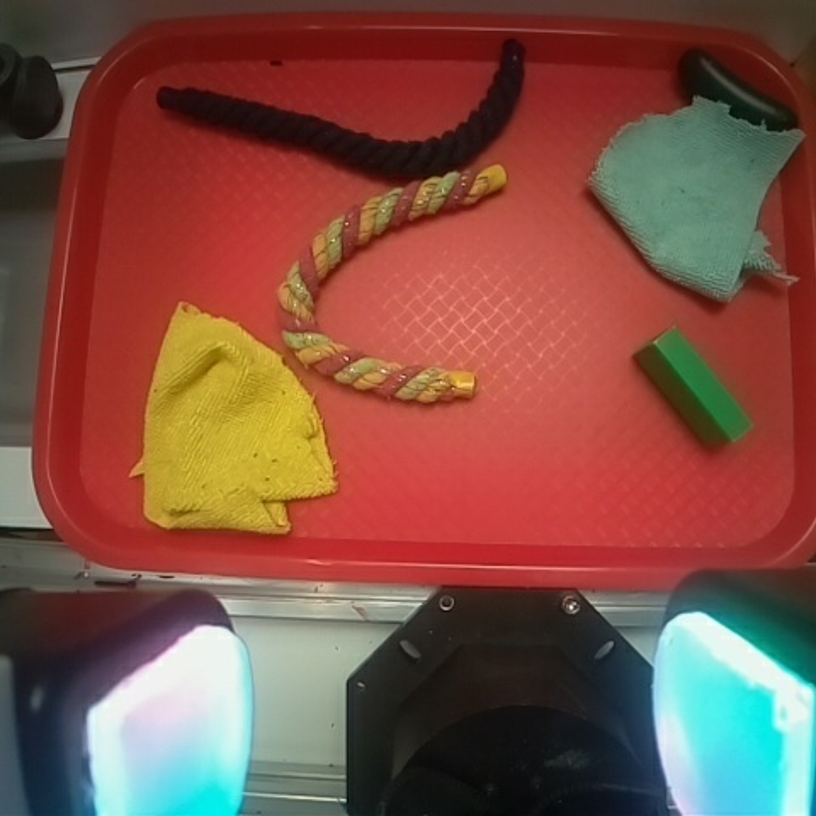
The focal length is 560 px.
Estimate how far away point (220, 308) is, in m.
0.297
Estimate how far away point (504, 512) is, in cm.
28.2
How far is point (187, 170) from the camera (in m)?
0.306
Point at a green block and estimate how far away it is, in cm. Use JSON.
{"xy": [692, 386], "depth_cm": 25.7}
